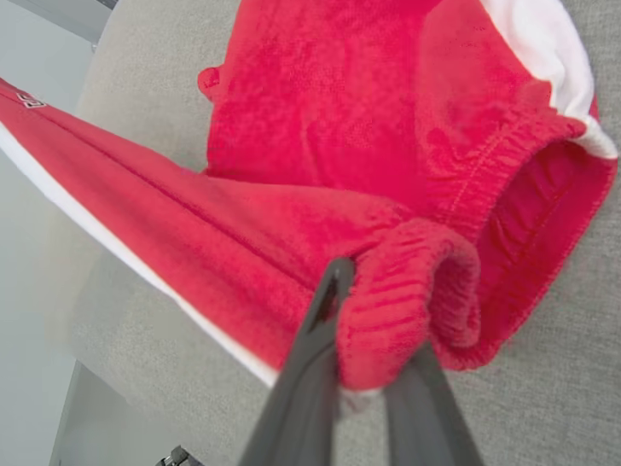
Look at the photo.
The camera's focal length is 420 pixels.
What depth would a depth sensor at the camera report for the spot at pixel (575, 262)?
Approximately 0.15m.
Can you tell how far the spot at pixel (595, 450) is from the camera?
Approximately 0.14m.
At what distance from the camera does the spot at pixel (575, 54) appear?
Approximately 0.16m.
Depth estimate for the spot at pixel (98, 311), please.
Approximately 0.37m.
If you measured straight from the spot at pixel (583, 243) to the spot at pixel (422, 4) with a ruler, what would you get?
Approximately 0.14m.
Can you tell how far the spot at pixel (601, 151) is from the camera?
Approximately 0.15m.
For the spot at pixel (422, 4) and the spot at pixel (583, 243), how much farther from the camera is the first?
Approximately 0.05m.
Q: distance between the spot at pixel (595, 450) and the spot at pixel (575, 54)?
Approximately 0.15m.
